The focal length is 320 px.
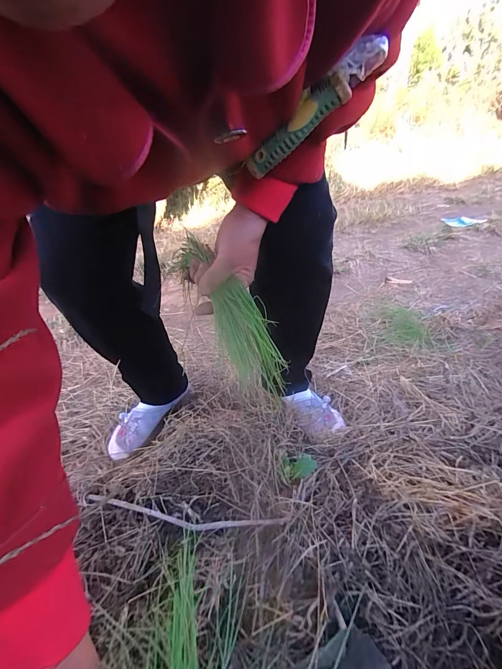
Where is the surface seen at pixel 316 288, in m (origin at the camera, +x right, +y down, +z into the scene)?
(0.114, -0.080, 0.563)

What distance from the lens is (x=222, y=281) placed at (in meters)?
0.399

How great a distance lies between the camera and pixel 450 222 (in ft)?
5.864

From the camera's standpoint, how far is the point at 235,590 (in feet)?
1.187

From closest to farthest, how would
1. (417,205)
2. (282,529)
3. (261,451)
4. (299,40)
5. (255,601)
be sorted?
(299,40) < (255,601) < (282,529) < (261,451) < (417,205)

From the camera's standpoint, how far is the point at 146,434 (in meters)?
0.660

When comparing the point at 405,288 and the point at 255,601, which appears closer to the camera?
the point at 255,601

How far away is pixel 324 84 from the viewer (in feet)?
0.934

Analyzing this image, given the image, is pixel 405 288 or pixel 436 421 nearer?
pixel 436 421

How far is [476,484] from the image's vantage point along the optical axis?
0.424 m

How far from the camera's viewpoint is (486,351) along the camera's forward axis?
81.5 cm

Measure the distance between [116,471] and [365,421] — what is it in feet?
1.491

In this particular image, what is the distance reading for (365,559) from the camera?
1.188 ft

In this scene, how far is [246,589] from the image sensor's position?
0.361 metres

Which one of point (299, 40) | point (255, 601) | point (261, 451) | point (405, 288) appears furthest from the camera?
point (405, 288)

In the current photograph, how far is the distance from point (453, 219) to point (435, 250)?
548 millimetres

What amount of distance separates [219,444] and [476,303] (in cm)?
97.0

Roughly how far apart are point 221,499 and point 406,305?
2.951 feet

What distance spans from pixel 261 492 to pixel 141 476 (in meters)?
0.200

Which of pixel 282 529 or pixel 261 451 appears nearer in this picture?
pixel 282 529

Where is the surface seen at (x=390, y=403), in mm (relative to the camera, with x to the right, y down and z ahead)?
(259, 128, 603)

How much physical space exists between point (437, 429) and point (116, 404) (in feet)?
2.188

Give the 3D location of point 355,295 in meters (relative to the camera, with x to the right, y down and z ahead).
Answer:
(0.377, -0.142, 1.176)
